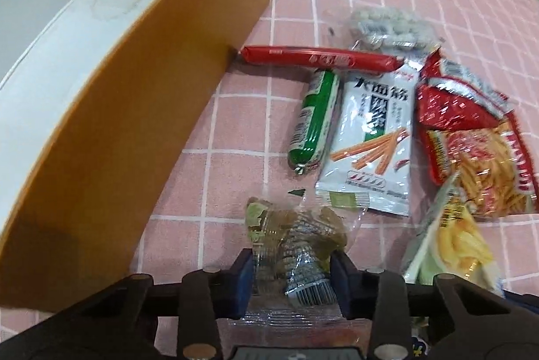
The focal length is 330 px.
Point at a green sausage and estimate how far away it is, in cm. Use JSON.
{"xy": [312, 119], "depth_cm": 20.5}
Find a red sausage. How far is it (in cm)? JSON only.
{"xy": [321, 58], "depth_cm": 21.8}
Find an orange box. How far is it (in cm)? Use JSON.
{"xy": [120, 132], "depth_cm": 12.0}
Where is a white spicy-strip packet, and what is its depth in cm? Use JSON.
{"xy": [376, 146], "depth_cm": 21.8}
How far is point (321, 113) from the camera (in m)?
0.209
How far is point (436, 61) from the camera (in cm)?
24.5
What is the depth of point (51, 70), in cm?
21.3
